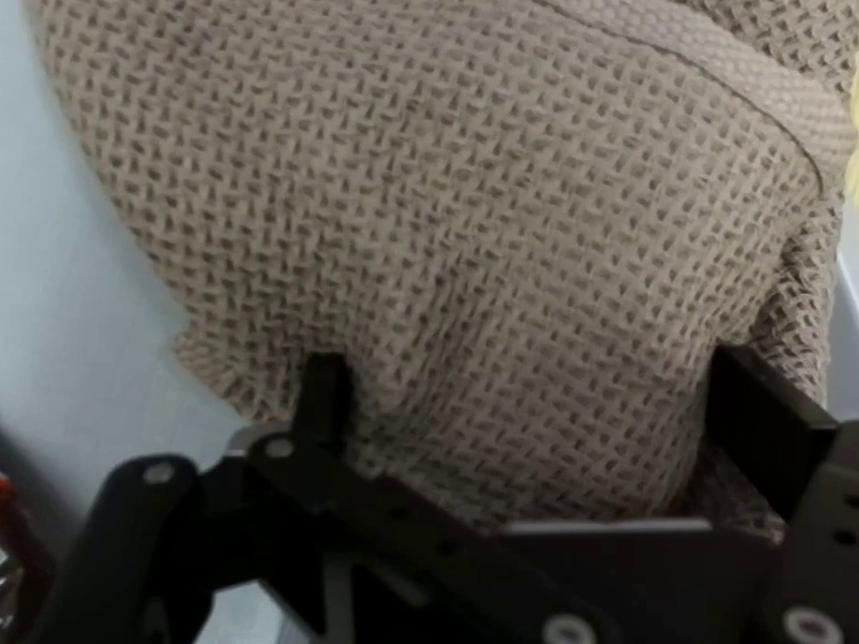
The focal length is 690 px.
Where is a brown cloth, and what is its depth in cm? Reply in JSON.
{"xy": [448, 204], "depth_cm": 14.1}
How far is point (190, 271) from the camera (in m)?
0.147
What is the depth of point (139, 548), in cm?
9.2
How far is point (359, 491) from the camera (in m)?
0.097
